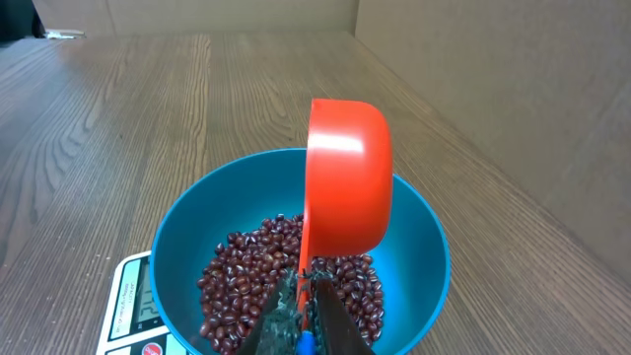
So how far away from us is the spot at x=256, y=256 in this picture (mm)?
226
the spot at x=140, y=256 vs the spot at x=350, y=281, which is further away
spot at x=140, y=256
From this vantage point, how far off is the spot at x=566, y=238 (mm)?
329
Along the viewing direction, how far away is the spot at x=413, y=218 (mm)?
213
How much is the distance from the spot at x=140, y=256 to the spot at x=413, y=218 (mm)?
225
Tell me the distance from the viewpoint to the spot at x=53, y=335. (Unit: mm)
233
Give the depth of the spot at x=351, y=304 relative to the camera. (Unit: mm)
206
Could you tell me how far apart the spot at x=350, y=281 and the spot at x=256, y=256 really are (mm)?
68
